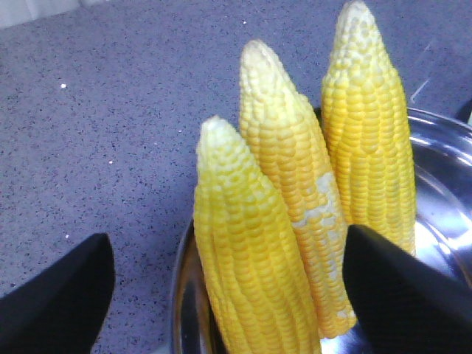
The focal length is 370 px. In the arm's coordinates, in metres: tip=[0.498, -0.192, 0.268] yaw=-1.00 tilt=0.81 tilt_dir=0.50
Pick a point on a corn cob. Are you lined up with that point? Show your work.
Corn cob: pixel (256, 282)
Going straight down, the gripper lands at: (218, 271)
Gap right in the image: about 0.016 m
Gap up in the image: about -0.004 m
Image right, in the arm's axes = (cos(yaw), sin(yaw)) = (cos(-1.00), sin(-1.00)) = (0.540, -0.841)
Image up, in the arm's axes = (-sin(yaw), cos(yaw)) = (0.841, 0.540)
Move = gap right * image right + gap up * image up = 0.016 * (0.540, -0.841) + (-0.004) * (0.841, 0.540) = (0.005, -0.016) m
Goal = tip + move = (0.498, -0.192) + (0.005, -0.016) = (0.503, -0.208) m
Distance to move = sqrt(0.005^2 + (-0.016)^2) = 0.017 m
Lined up (within 0.02 m)? 0.017 < 0.02, so yes
